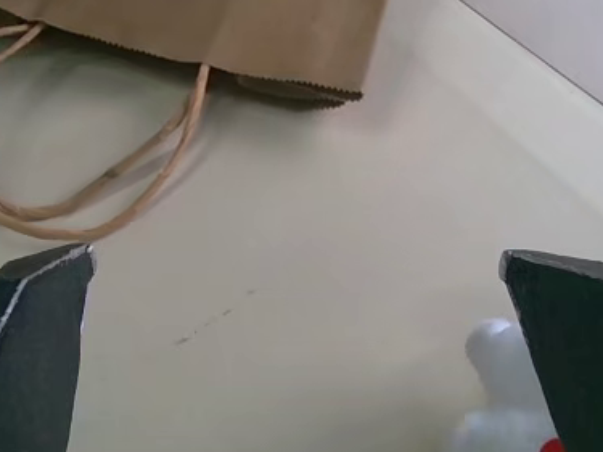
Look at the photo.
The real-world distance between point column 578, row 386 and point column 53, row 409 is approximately 2.6 inches.
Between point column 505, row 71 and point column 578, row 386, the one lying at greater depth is point column 505, row 71.
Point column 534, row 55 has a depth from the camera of 12.4 inches.
